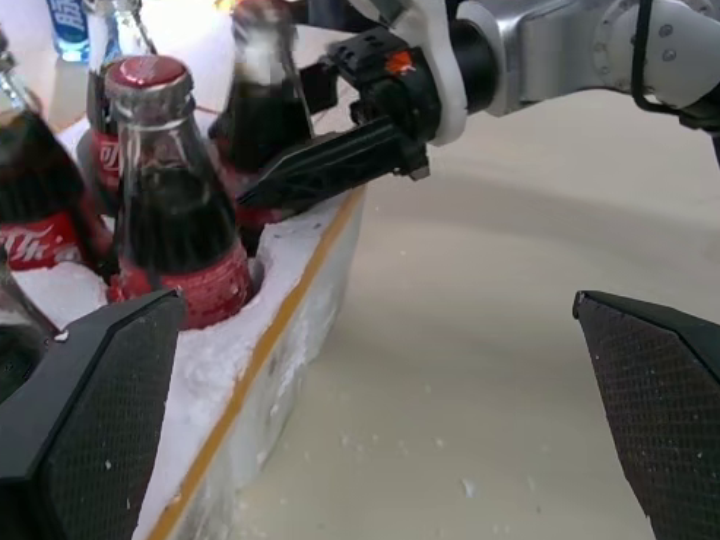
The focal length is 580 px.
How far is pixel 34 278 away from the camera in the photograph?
9.25 inches

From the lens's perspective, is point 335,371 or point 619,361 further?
point 335,371

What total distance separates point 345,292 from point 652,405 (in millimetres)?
291

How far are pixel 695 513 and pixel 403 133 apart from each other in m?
0.215

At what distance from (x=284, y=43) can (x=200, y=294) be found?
0.112m

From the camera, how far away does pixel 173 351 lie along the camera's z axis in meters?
0.096

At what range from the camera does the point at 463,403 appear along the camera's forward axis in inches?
12.38

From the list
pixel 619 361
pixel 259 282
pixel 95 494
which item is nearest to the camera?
pixel 95 494

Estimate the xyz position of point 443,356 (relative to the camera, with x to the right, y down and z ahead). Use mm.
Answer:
(47, 50, 337)

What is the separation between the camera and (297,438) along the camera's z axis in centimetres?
29.3

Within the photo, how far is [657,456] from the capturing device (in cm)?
8.1

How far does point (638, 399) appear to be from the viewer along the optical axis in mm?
86

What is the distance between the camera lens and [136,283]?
22.7cm

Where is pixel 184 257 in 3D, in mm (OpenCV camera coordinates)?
(-68, -5, 220)

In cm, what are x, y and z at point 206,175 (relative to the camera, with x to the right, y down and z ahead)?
(-5.8, -3.6, 21.5)

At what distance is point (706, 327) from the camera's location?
0.259 ft

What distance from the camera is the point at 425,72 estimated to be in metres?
0.267

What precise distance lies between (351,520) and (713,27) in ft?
0.896

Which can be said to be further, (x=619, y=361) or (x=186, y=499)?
(x=186, y=499)

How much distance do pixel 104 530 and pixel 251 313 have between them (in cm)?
16.3

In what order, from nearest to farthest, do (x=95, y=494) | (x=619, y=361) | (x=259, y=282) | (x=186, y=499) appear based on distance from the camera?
1. (x=95, y=494)
2. (x=619, y=361)
3. (x=186, y=499)
4. (x=259, y=282)

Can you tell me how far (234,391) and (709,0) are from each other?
26.2cm
